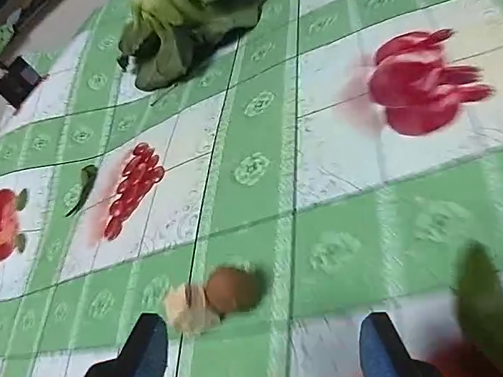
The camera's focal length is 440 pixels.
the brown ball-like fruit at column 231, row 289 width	2.3 centimetres.
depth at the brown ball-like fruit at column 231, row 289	18.1 centimetres.
